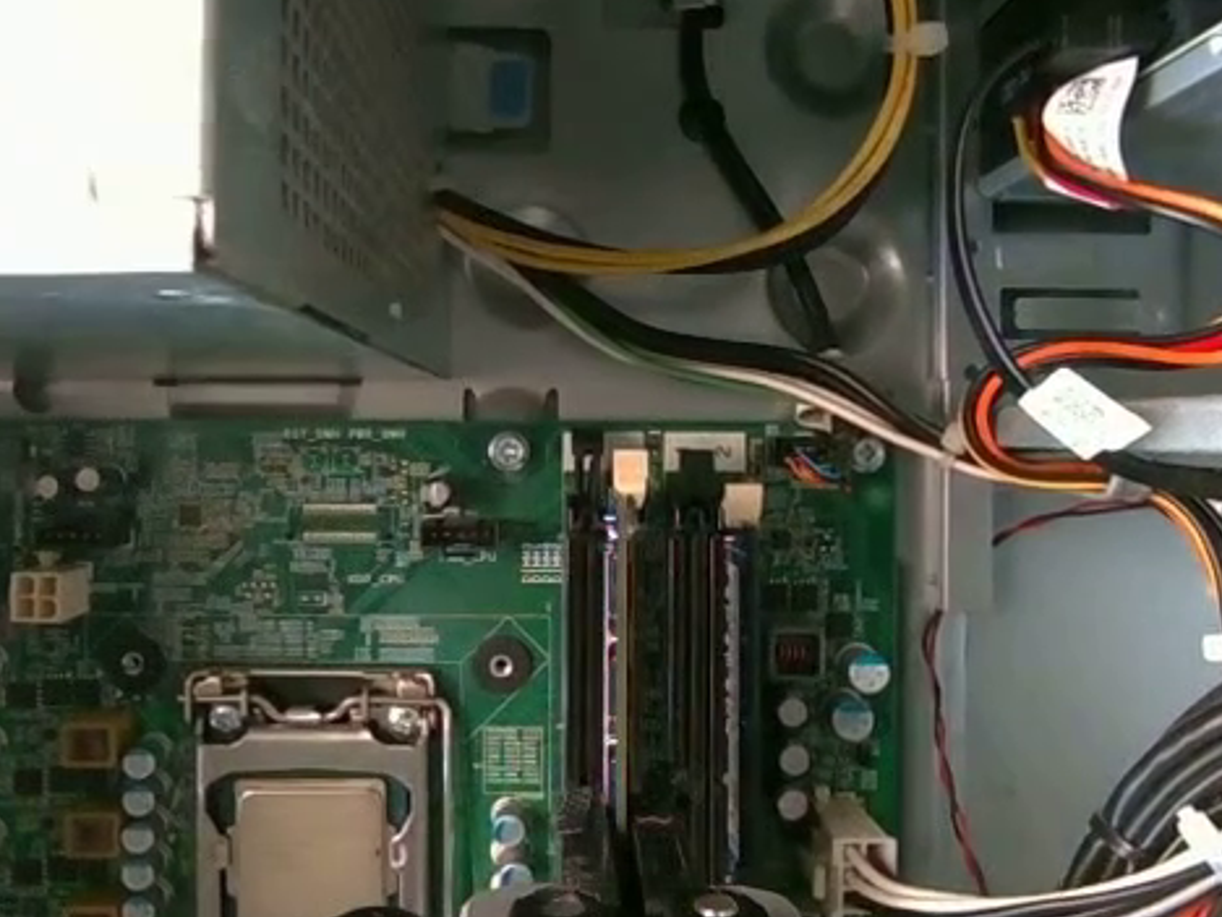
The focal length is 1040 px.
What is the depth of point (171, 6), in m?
0.068
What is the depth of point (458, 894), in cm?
20.7
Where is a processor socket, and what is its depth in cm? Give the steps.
Pixel: (314, 860)
Edges: (200, 822), (453, 808)
Size in the image = √((453 - 200)² + (822 - 808)²) = 253 px
True size ≈ 5.0 cm
Depth = focal length × true size / size in the image = 1040 × 5.0 / 253 = 20.6 cm
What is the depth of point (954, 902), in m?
0.171
